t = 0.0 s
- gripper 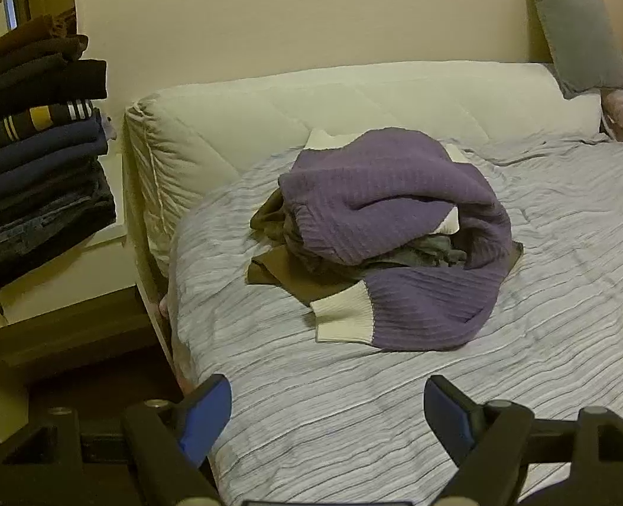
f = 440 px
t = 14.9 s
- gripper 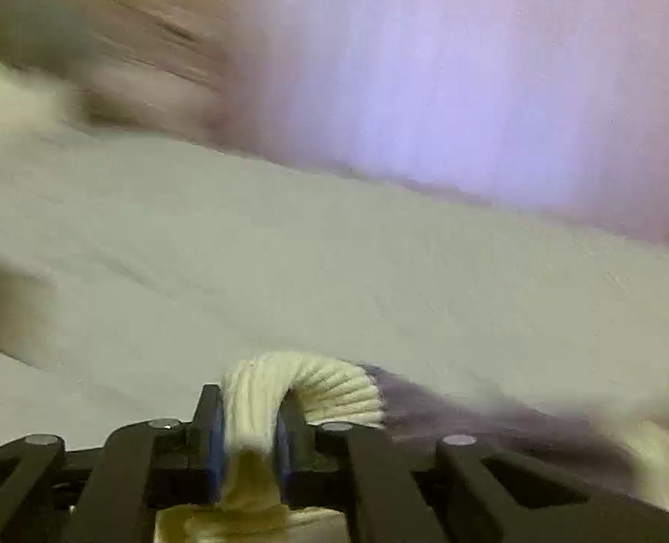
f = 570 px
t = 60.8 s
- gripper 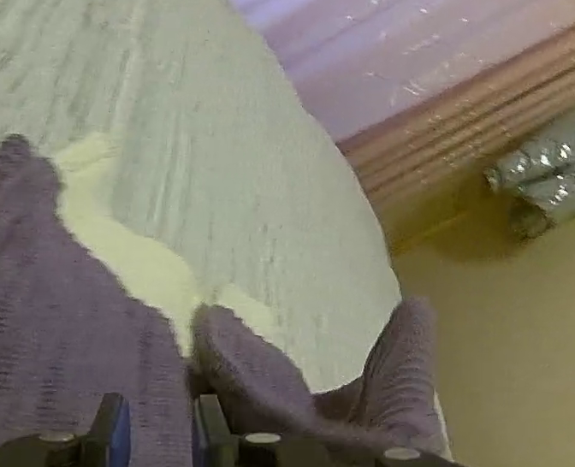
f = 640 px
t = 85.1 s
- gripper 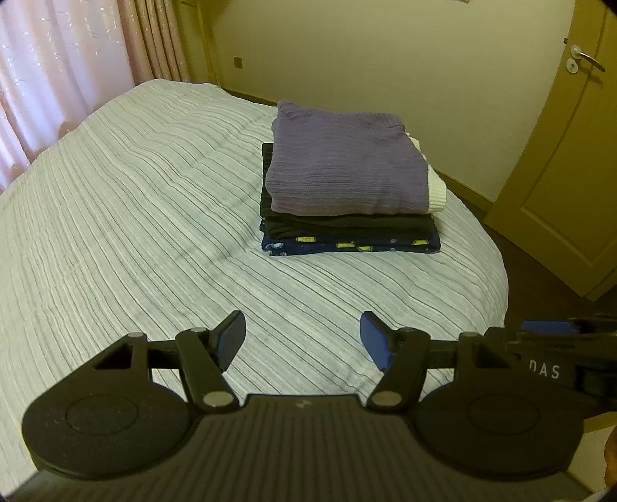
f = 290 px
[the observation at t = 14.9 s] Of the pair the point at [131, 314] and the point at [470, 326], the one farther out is the point at [470, 326].
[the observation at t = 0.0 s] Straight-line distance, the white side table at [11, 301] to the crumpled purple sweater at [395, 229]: seventy-one centimetres.
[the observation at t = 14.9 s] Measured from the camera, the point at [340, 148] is one hundred eighty-two centimetres away.
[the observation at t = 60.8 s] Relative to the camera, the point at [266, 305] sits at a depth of sixty centimetres.
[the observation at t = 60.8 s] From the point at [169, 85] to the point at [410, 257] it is one hundred eighty-seven centimetres.
